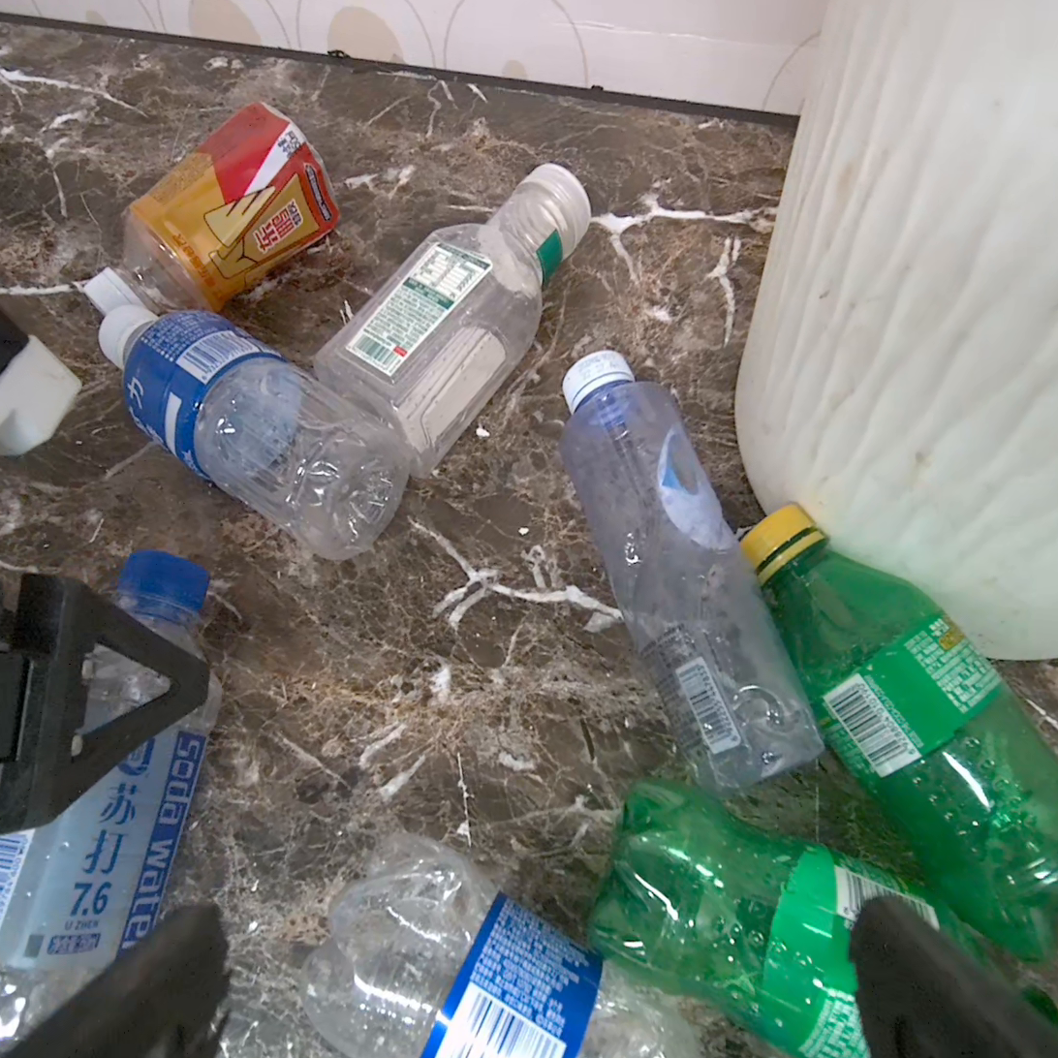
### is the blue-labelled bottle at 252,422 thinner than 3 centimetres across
No.

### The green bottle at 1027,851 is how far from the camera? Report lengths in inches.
8.1

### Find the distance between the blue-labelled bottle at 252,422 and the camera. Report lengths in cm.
27.0

